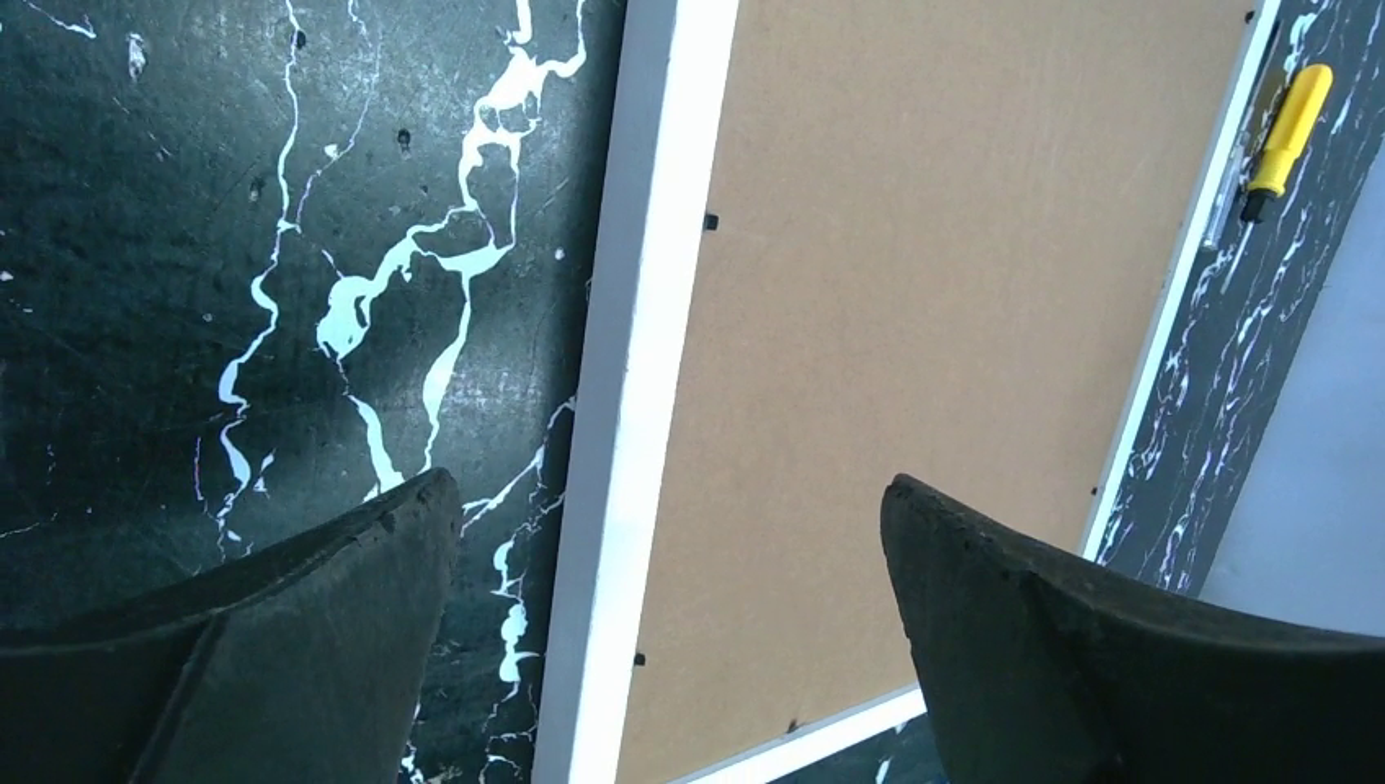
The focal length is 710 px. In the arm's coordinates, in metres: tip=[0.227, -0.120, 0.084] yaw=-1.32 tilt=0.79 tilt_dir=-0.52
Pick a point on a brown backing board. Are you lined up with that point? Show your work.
Brown backing board: at (964, 142)
Where the gripper would land if lowered straight down: (529, 391)
Offset right in the image ~ 0.158 m
Offset up in the image ~ 0.069 m
Image right, in the arm's axes = (cos(yaw), sin(yaw)) = (cos(-1.32), sin(-1.32)) = (0.248, -0.969)
Image up, in the arm's axes = (-sin(yaw), cos(yaw)) = (0.969, 0.248)
Move = offset right * image right + offset up * image up = 0.158 * (0.248, -0.969) + 0.069 * (0.969, 0.248) = (0.106, -0.136) m
Goal = tip + move = (0.227, -0.120) + (0.106, -0.136) = (0.333, -0.256) m
Distance to move = sqrt(0.106**2 + (-0.136)**2) = 0.172 m
Lined up (within 0.02 m)? 0.172 >= 0.02, so no
